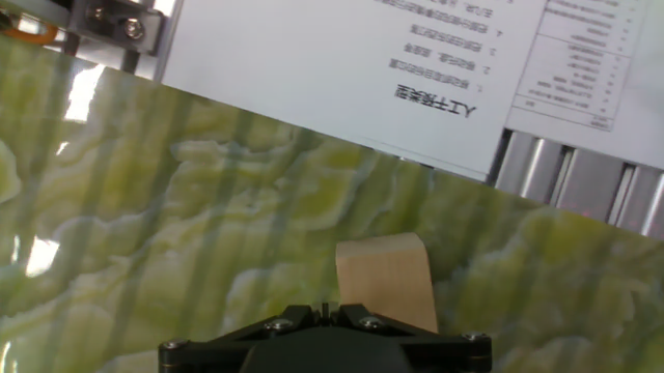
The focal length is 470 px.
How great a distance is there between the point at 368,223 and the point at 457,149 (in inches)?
2.83

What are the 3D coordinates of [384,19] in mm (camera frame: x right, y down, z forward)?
(30, -100, 289)

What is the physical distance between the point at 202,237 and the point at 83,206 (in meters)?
0.079

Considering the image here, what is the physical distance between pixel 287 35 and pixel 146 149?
0.376 ft

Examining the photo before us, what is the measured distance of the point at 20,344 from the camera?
0.307 meters

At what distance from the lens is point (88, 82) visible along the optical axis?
0.976ft

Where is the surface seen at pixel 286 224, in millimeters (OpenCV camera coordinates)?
(-31, 27, 299)

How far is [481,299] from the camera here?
0.298 m

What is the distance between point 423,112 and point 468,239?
85 millimetres

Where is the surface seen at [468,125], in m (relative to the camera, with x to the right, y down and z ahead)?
(0.083, -0.035, 0.292)

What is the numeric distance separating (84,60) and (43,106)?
0.040 metres

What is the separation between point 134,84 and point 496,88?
0.226 meters

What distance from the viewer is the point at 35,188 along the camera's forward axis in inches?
11.87

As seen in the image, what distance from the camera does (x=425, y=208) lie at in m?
0.296

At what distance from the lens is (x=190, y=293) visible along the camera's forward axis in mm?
303

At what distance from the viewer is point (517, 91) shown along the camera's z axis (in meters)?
0.290

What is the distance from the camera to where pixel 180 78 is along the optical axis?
296mm

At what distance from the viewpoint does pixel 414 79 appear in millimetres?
291
